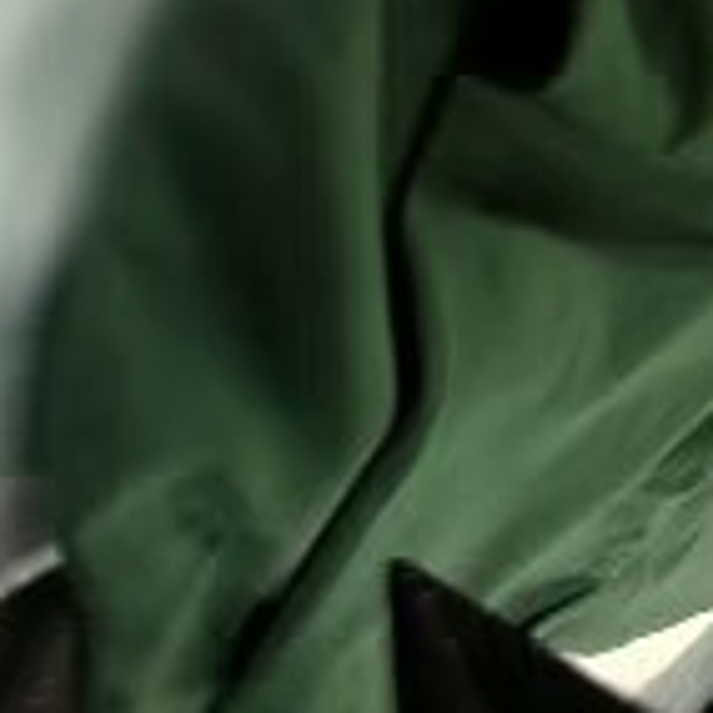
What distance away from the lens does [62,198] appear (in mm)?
134

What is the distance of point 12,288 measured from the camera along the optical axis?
13.7cm

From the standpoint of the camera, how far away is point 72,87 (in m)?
0.126

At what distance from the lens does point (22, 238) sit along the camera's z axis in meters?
0.133

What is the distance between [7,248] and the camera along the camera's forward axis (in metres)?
0.132
